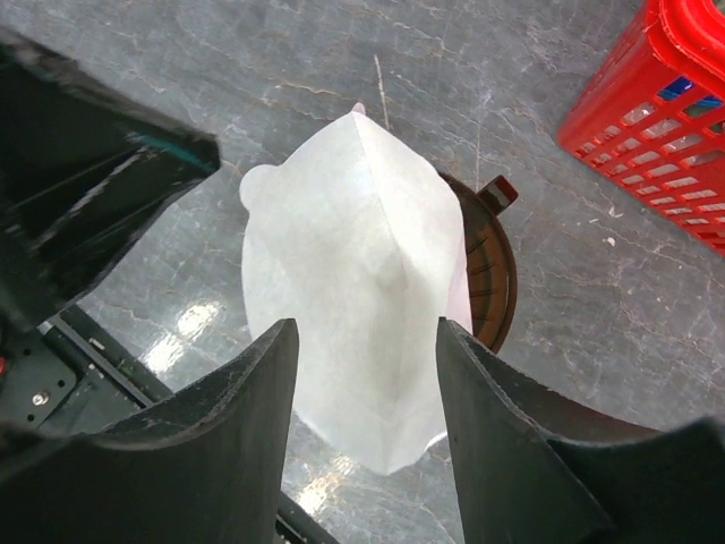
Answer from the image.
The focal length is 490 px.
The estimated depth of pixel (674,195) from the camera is 34.1cm.
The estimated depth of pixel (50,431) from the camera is 42.8cm.
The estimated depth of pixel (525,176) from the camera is 41.1cm.
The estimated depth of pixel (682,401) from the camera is 41.0cm.
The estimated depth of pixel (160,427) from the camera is 7.2cm.
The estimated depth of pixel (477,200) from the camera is 20.8cm.
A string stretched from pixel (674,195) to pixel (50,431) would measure 53.9cm.
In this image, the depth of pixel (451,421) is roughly 11.8cm.
